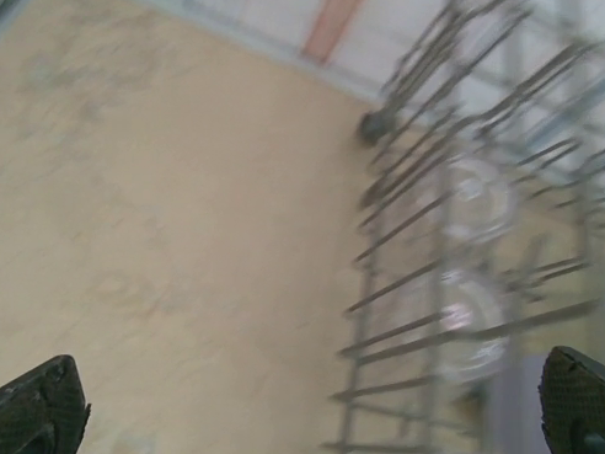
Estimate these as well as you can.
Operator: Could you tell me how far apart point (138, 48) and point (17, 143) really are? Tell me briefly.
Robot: approx 13 centimeters
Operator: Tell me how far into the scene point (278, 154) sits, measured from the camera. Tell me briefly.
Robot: Depth: 42 centimeters.
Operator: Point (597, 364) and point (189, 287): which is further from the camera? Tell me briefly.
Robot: Farther: point (189, 287)
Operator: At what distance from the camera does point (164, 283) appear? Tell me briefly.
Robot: Somewhere near 35 centimeters.
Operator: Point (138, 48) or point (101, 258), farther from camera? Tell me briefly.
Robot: That would be point (138, 48).
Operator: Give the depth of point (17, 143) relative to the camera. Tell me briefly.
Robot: Roughly 35 centimeters from the viewpoint.
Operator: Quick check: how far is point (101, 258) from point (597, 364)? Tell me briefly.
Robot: About 32 centimeters apart.
